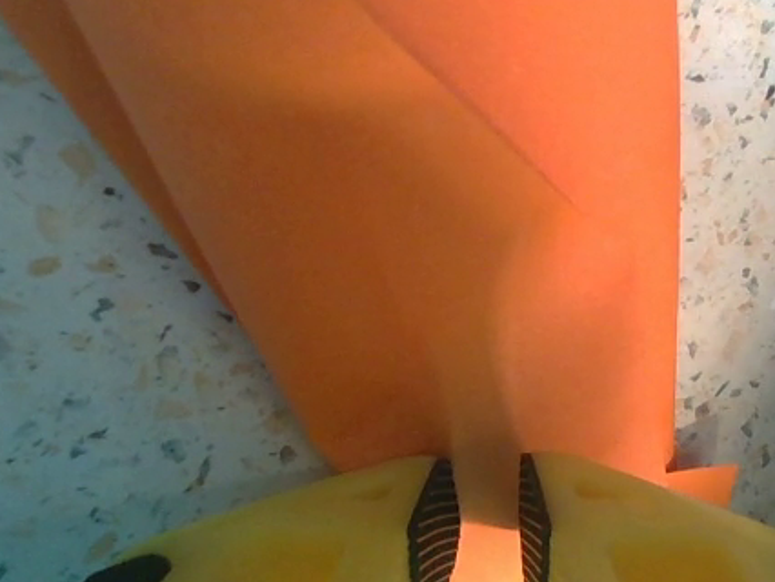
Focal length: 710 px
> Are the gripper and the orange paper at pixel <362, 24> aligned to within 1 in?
no
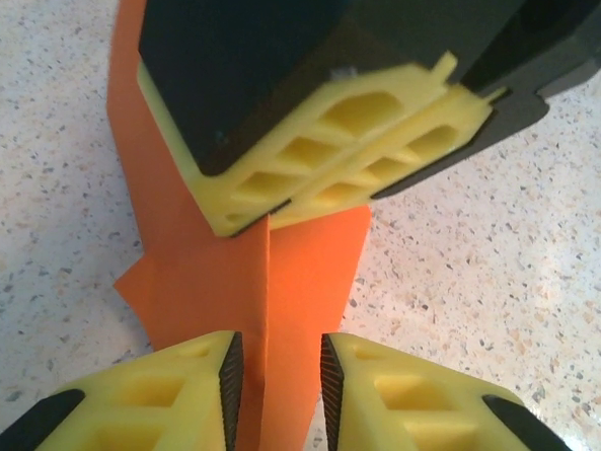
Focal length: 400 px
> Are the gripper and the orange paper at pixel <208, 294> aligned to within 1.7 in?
yes
